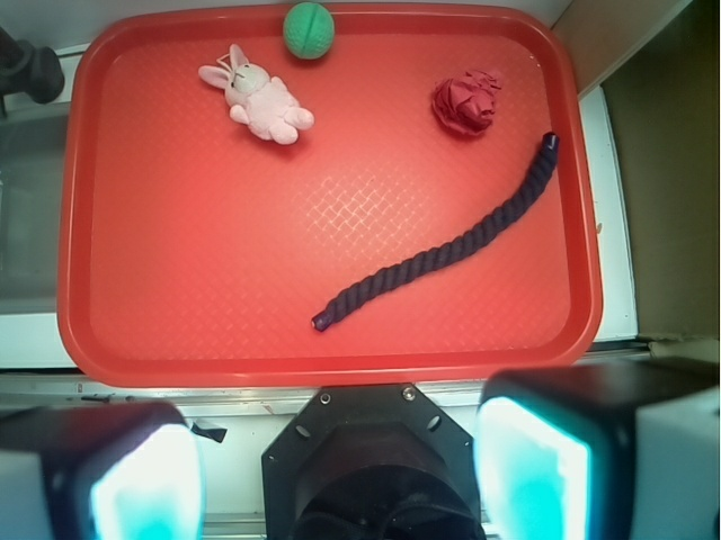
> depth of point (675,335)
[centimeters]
about 28.6 centimeters
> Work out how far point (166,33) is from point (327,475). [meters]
about 0.369 meters
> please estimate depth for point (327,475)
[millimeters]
about 212 millimeters
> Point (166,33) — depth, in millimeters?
about 305 millimeters
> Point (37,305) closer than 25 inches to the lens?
yes
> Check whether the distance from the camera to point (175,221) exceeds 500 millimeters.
no
